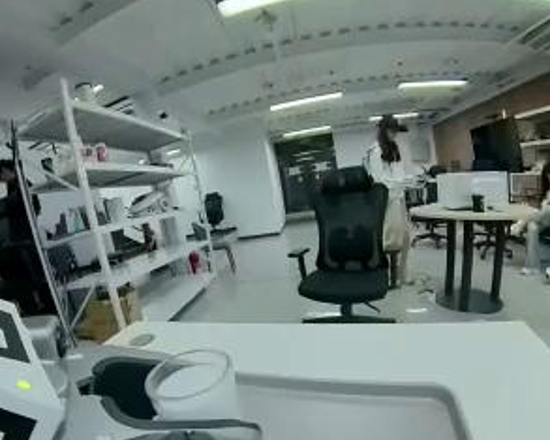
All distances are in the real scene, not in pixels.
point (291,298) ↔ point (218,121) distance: 3.18 m
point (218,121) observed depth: 4.39 m
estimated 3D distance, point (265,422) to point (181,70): 3.34 m
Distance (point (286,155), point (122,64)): 2.94 m
